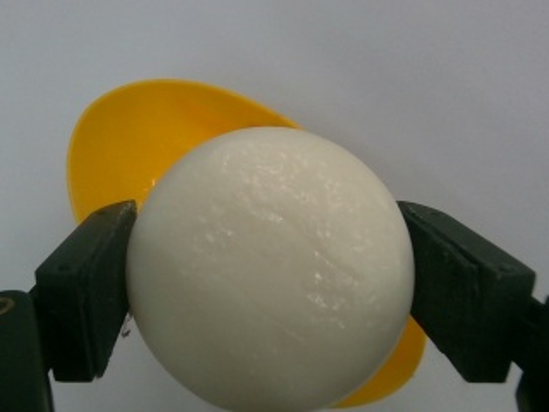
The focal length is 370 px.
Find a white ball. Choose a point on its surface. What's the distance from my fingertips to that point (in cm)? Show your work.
Where the fingertips would meet: pixel (263, 227), depth ≈ 11.2 cm
White ball: pixel (271, 272), depth ≈ 7.4 cm
Ahead = object depth - fingertip depth = 7.4 - 11.2 = -3.8 cm
Right of the fingertips ≈ -0.1 cm
Down from the fingertips ≈ 0.7 cm
Distance = sqrt(ahead^2 + right^2 + down^2) = sqrt((-3.8)^2 + (-0.1)^2 + 0.7^2) = 3.9 cm
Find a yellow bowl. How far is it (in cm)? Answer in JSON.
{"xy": [148, 122], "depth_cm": 13.8}
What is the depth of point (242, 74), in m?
0.185
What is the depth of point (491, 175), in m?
0.162
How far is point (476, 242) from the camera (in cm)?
7.4
